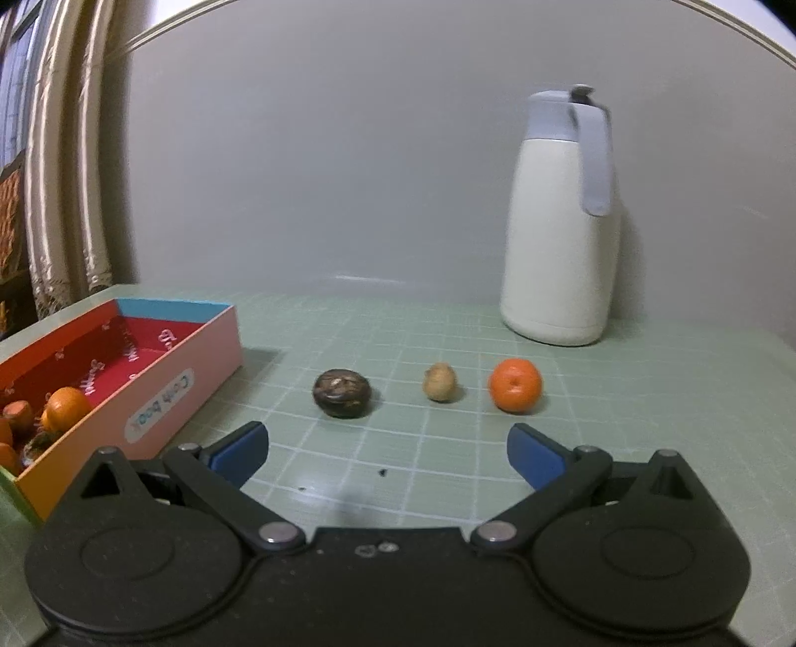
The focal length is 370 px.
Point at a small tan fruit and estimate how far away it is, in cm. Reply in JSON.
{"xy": [439, 381], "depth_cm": 25.3}
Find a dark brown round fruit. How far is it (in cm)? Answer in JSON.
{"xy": [343, 392], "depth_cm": 23.9}
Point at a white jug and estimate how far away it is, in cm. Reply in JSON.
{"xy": [559, 248], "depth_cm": 31.0}
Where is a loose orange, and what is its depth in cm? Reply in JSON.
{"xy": [515, 384], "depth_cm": 23.6}
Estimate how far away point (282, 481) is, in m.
0.19
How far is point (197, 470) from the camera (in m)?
0.07
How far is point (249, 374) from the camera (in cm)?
29.6
